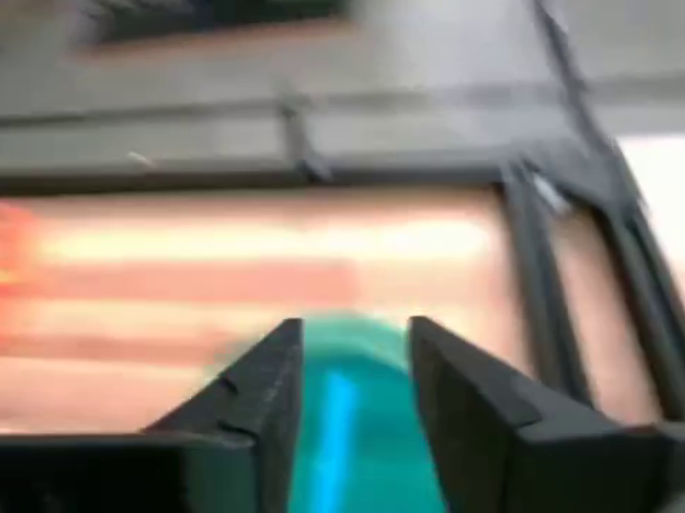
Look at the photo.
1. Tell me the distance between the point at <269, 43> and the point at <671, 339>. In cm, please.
approximately 228.7 cm
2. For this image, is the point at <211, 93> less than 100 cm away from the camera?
no
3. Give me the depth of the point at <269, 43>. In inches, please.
approximately 86.5 in
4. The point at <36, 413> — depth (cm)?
approximately 25.4 cm
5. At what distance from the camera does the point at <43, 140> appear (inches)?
approximately 73.6 in
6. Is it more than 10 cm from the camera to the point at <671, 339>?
yes
